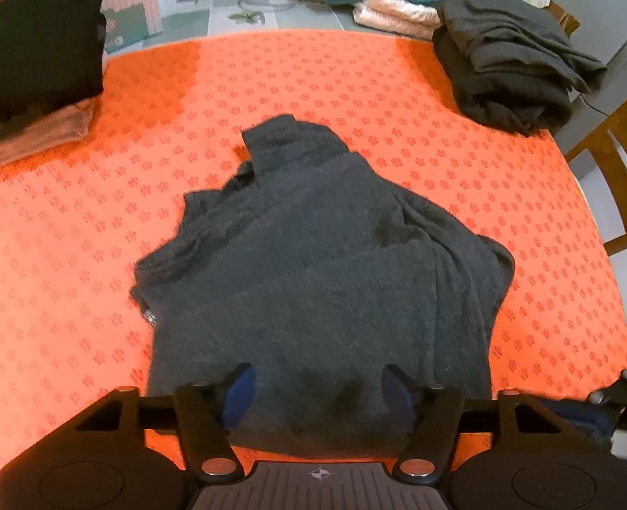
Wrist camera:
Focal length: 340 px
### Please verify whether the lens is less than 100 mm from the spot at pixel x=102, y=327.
no

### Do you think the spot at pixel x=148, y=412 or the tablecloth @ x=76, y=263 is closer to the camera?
The spot at pixel x=148, y=412.

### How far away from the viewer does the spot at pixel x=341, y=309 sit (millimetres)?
Looks like 195 mm.

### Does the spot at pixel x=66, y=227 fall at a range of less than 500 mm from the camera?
yes

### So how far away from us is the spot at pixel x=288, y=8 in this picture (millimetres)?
Roughly 441 mm from the viewpoint.

